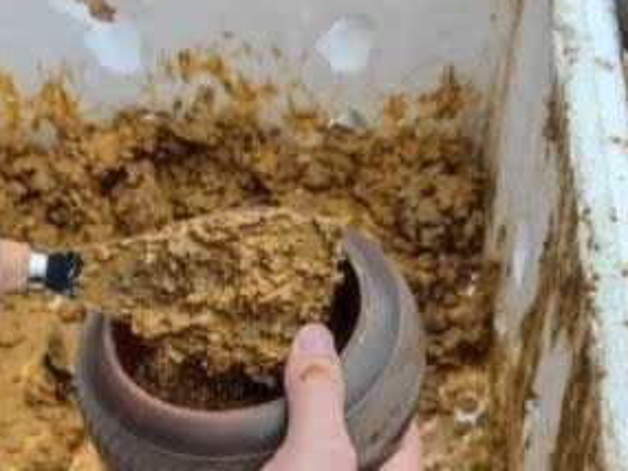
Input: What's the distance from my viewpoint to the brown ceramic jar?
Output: 90.1cm
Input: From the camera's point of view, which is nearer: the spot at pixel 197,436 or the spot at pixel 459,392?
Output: the spot at pixel 197,436
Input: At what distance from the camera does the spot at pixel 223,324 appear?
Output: 93.3cm
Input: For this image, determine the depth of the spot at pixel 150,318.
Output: 92.9cm
